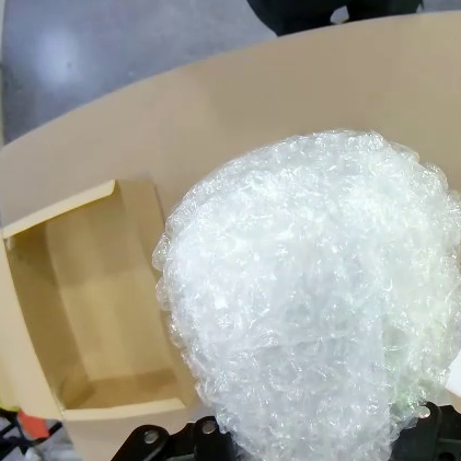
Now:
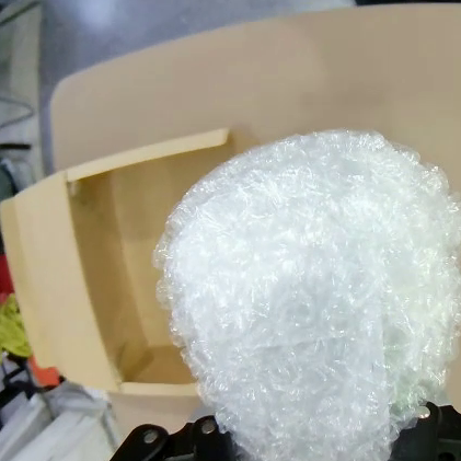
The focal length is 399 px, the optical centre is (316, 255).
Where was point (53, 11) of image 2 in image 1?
[12, 75]
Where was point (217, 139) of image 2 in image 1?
[107, 191]
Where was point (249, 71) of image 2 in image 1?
[144, 126]
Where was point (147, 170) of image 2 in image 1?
[72, 223]
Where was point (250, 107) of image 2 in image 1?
[148, 158]
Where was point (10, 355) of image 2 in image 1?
[0, 411]
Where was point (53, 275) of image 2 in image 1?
[2, 320]
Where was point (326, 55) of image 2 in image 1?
[207, 101]
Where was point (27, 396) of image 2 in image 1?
[22, 451]
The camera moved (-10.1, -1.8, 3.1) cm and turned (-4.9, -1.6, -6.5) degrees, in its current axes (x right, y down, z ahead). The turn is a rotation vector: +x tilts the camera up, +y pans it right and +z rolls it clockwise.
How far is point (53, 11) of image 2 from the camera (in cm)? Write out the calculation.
Match in image 1: (12, 75)
Lens distortion: too large to triangulate
Estimated depth ≈ 120.8 cm
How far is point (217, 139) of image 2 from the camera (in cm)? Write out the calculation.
Match in image 1: (107, 191)
Lens distortion: too large to triangulate
Estimated depth ≈ 31.4 cm
